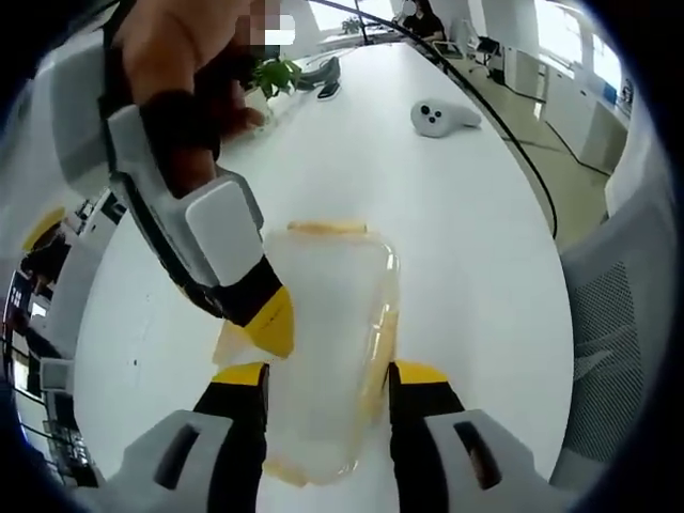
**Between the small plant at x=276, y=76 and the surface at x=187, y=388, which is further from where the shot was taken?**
The small plant at x=276, y=76, by depth.

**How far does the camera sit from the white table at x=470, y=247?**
Maybe 20.2cm.

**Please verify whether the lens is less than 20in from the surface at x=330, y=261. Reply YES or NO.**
YES

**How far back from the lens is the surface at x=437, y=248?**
Roughly 21.2cm from the viewpoint.

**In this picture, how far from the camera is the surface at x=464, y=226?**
The camera is 21.6cm from the surface at x=464, y=226.

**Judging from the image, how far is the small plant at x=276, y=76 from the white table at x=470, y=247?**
It's about 50.8cm.

